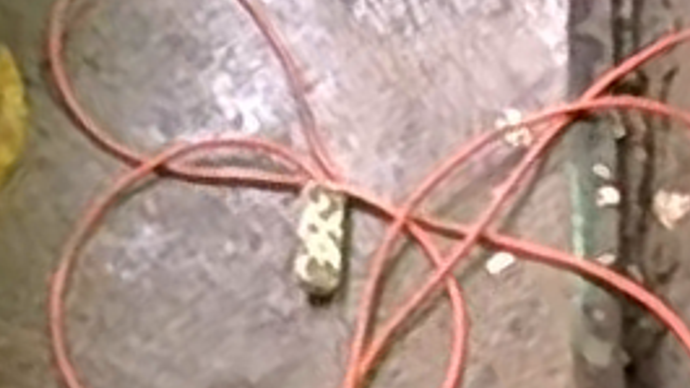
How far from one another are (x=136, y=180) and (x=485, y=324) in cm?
41.7

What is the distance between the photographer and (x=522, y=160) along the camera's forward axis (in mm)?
1676

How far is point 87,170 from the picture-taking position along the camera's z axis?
1752mm

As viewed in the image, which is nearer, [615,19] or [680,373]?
[680,373]

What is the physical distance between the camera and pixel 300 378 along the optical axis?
156.8 centimetres

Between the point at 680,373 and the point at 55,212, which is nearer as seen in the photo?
the point at 680,373

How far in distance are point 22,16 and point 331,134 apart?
39.6cm

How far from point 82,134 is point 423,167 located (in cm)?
38.0

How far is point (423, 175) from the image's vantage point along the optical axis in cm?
168.3

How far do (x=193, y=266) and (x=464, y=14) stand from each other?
1.358ft

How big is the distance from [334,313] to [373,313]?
39 millimetres

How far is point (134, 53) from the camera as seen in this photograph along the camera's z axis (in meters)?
1.826

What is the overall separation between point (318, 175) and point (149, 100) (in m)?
0.231

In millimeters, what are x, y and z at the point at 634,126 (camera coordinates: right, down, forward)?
(304, -71, 1698)

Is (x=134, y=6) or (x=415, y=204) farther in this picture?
(x=134, y=6)

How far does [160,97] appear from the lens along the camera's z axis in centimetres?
178.8

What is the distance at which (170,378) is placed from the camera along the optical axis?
5.251 feet

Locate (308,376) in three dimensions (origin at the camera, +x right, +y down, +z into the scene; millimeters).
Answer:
(-35, 175, 1567)

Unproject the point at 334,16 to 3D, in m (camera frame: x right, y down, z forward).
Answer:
(-0.012, -0.197, 1.809)

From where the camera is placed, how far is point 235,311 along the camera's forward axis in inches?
64.17

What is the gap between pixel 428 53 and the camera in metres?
1.771
